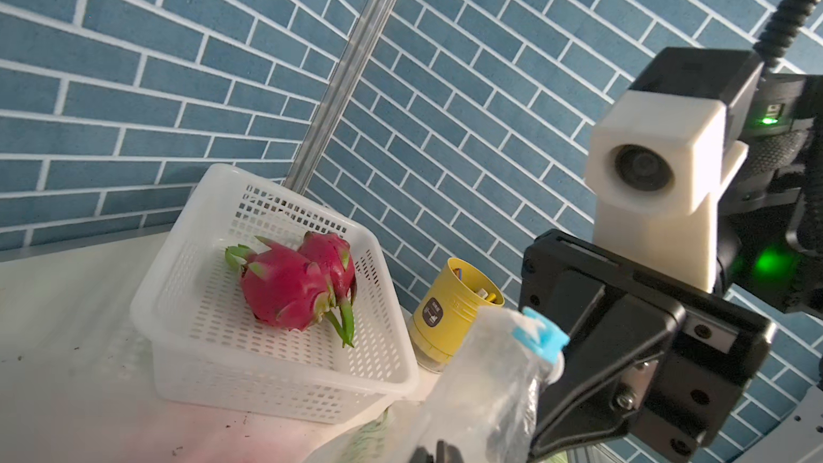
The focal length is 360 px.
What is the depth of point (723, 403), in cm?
14.1
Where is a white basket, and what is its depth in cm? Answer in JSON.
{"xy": [229, 363], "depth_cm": 27.8}
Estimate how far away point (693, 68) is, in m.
0.111
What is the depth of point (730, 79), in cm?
10.4
